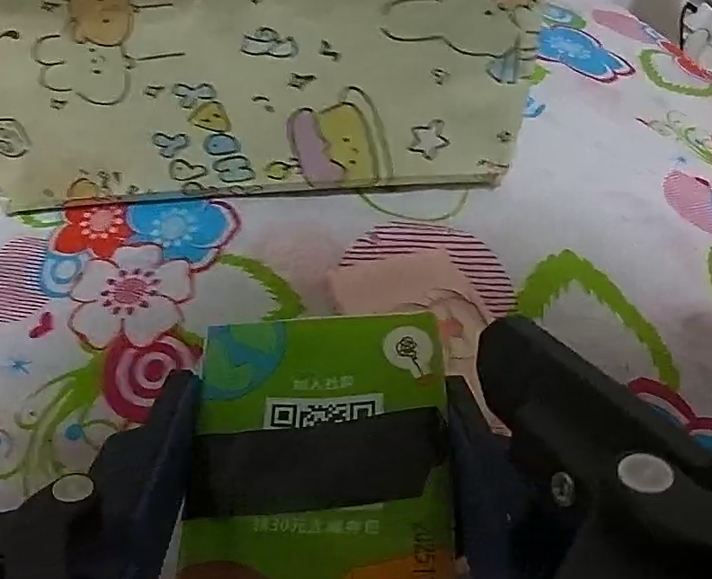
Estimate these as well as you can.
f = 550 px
The depth at the green packet seen at x=320, y=476 is 10.0 cm.
The straight-line distance between the pale yellow box seen at x=235, y=54 and the surface at x=591, y=4 is 37.2 cm.
Looking at the surface at x=591, y=4 and the pale yellow box seen at x=235, y=54, the camera sits closer to the pale yellow box seen at x=235, y=54.
The green packet seen at x=320, y=476 lies at a distance from the surface at x=134, y=91 of about 12.1 cm.
The estimated depth of the surface at x=152, y=162 from the camera is 17.0 cm.
